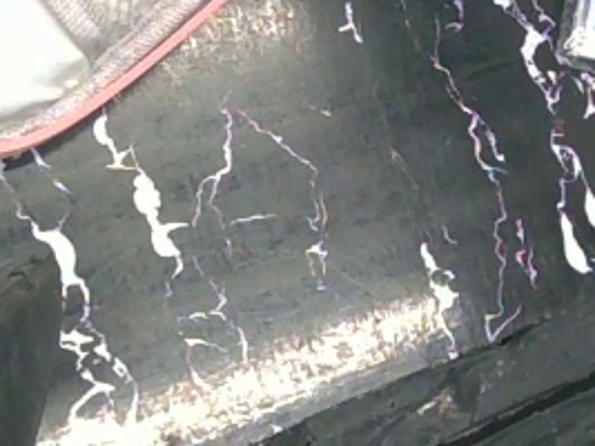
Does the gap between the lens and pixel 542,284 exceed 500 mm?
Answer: No
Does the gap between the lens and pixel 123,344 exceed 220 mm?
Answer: Yes
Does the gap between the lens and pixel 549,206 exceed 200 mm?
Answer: Yes
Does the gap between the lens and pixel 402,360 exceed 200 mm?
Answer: Yes
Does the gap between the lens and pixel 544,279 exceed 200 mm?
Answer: Yes
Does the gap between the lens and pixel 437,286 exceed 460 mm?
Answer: No
